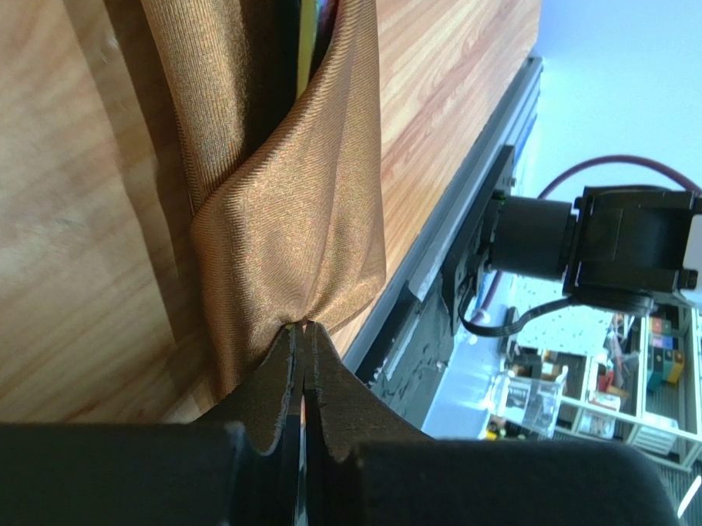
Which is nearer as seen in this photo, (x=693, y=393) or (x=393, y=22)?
(x=393, y=22)

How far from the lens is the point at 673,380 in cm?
428.2

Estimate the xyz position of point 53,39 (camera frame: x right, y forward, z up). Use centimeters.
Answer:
(-4.7, 7.6, 3.6)

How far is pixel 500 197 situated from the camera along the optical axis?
41.5 cm

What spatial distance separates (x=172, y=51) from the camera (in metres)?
0.09

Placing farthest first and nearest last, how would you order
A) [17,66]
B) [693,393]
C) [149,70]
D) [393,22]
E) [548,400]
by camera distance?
[693,393], [548,400], [393,22], [149,70], [17,66]

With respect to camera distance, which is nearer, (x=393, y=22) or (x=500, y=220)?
(x=393, y=22)

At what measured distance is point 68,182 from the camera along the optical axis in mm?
82

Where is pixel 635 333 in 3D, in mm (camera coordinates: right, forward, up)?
(2426, 4492, -613)

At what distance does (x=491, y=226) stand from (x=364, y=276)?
246mm

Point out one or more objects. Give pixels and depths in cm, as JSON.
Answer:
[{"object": "napkin", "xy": [293, 221], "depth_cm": 12.4}]

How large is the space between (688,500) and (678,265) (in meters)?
4.49

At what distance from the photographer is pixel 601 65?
2.007ft

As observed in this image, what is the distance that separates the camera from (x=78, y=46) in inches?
3.14

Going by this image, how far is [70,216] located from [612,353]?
5.04m

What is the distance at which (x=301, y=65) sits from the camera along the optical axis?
116 millimetres

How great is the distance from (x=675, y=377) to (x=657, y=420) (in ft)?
1.62

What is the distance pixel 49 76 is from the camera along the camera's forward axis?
76 millimetres
